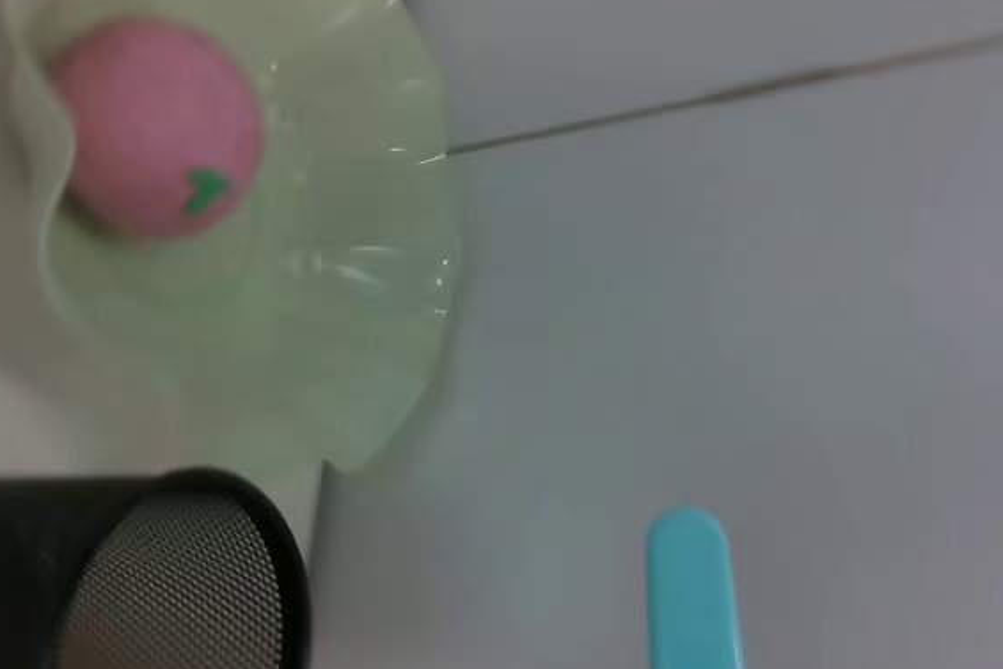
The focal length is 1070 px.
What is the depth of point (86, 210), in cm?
34.5
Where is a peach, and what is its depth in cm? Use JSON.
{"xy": [155, 126], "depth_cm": 31.0}
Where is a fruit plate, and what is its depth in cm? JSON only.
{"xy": [331, 316], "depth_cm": 41.9}
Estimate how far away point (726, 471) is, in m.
0.379
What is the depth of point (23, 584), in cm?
21.2
